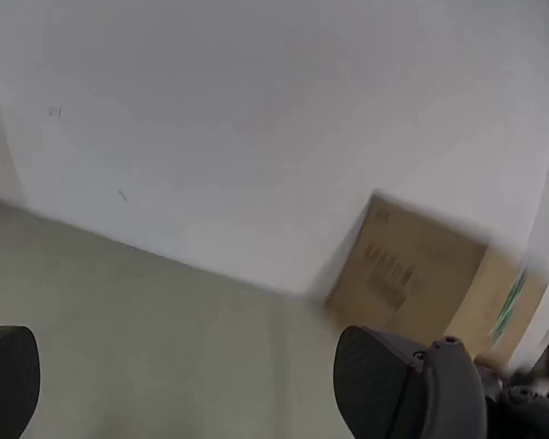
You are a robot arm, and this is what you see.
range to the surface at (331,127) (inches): 46.2
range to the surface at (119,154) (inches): 38.4
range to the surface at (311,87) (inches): 43.6
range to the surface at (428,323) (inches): 32.6
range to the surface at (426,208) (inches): 55.6
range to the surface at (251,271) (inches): 48.6
